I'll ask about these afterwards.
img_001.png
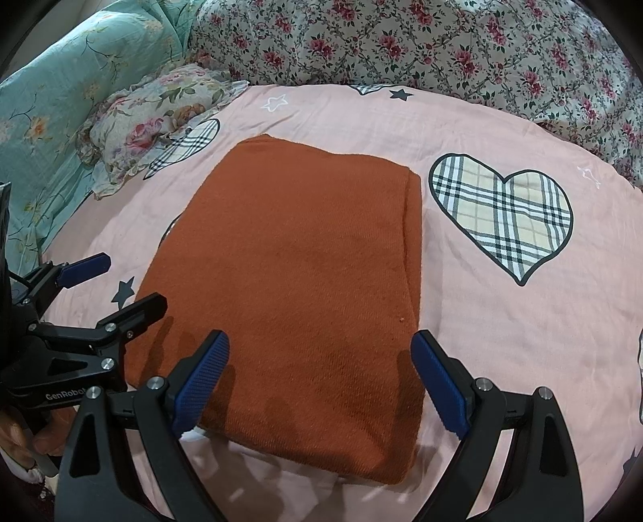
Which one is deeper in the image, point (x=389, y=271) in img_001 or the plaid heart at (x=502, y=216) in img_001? the plaid heart at (x=502, y=216) in img_001
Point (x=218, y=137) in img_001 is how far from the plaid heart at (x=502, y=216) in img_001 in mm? 478 mm
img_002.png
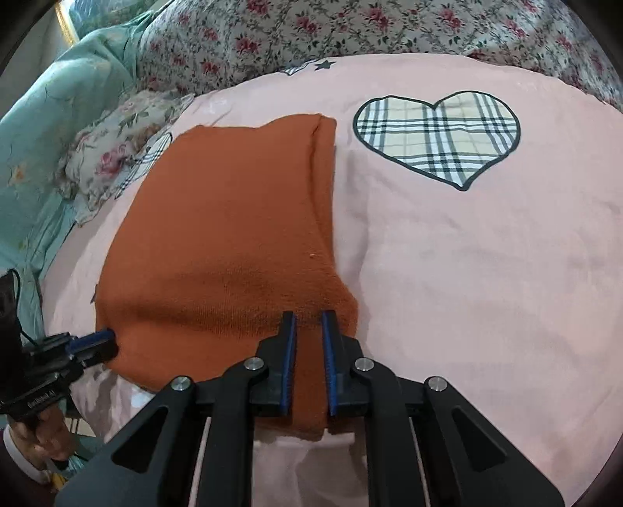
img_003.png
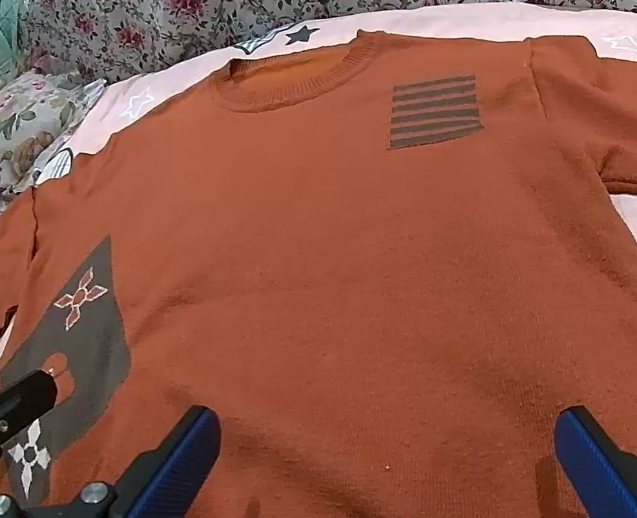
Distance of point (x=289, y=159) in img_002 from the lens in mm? 174 mm
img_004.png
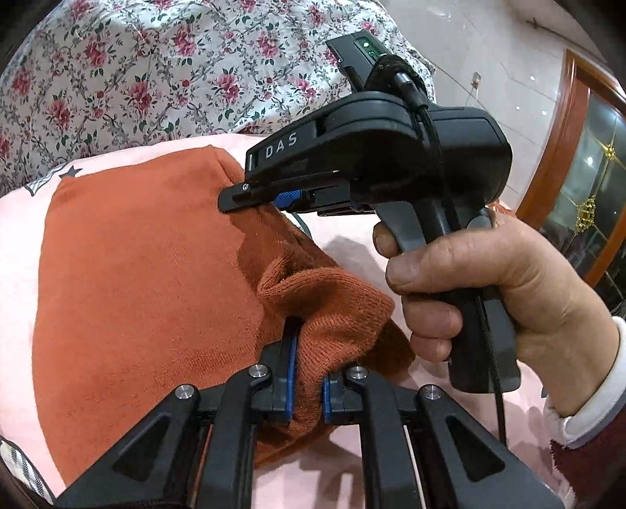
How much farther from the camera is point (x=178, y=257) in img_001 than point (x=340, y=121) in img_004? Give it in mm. 116 mm
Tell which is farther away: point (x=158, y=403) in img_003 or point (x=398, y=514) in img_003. point (x=158, y=403) in img_003
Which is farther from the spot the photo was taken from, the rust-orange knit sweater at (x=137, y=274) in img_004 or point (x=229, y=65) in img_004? point (x=229, y=65) in img_004
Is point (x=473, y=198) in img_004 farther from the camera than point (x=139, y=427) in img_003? no
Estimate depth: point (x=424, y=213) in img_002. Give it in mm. 150 mm
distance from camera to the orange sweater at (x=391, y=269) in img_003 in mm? 204 mm
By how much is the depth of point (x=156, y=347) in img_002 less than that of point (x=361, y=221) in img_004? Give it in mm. 135 mm
